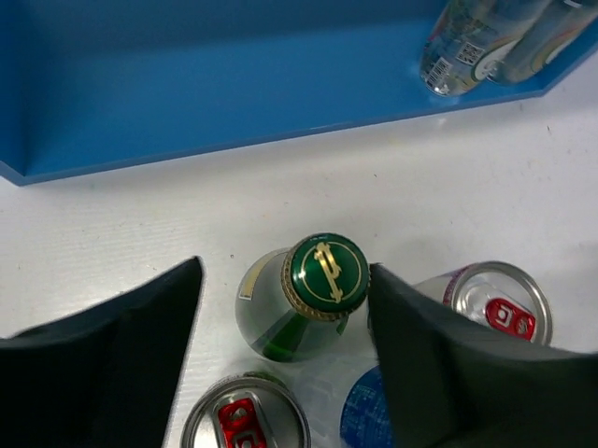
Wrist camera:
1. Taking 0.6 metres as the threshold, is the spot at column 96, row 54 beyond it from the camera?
no
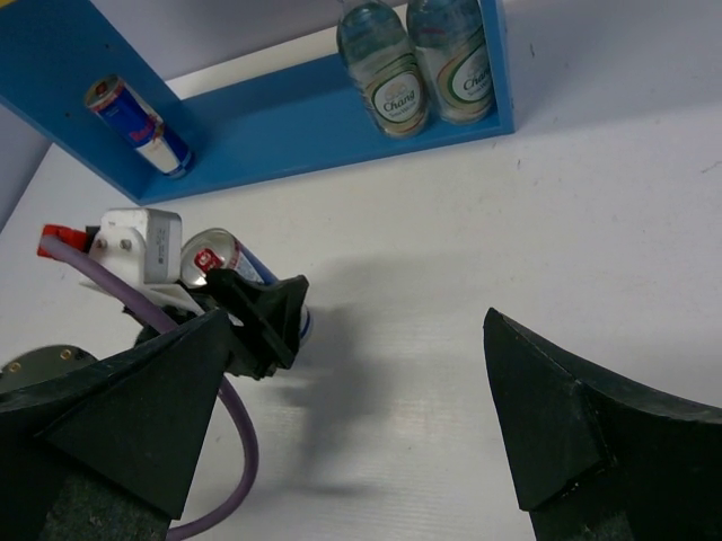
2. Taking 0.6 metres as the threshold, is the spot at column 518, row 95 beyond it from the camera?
no
